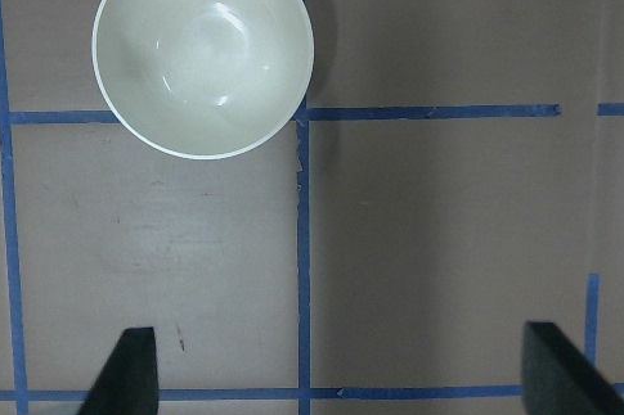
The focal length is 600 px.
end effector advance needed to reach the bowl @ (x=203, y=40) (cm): 32.0
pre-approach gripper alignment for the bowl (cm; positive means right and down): [-8.2, -8.7]
